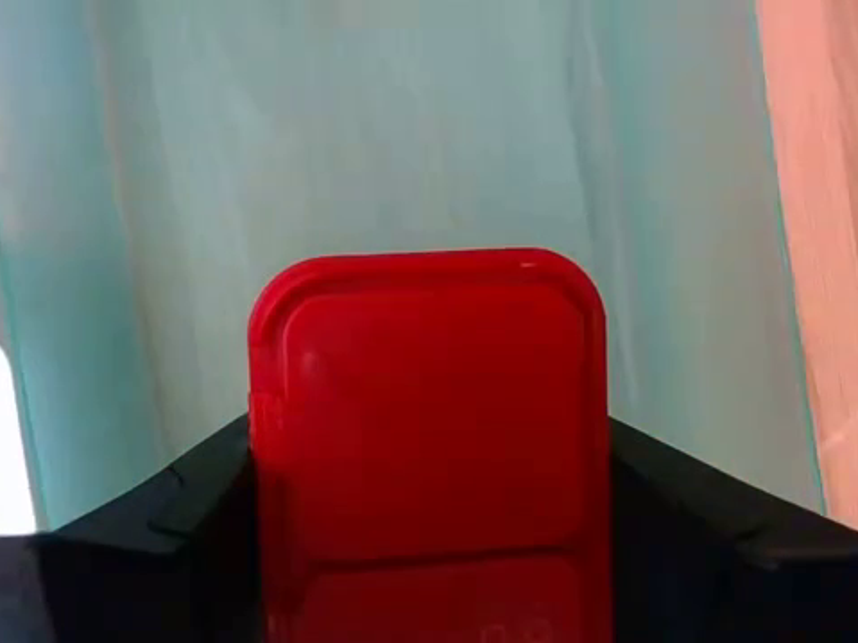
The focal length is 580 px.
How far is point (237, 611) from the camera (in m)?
0.073
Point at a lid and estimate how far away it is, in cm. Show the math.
Location: (425, 360)
Endpoints: (251, 454), (608, 445)
Size in the image = sqrt((608 - 251)^2 + (454 - 445)^2) = 357 px
Real size: about 4.7 cm
Depth = focal length * real size / size in the image = 580 * 4.7 / 357 = 7.6 cm
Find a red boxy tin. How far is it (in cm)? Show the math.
Location: (425, 412)
Endpoints: (251, 452), (608, 445)
Size in the image = sqrt((608 - 251)^2 + (452 - 445)^2) = 357 px
Real size: about 4.7 cm
Depth = focal length * real size / size in the image = 580 * 4.7 / 357 = 7.6 cm
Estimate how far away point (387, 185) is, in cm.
20.0
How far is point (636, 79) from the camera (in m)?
0.201
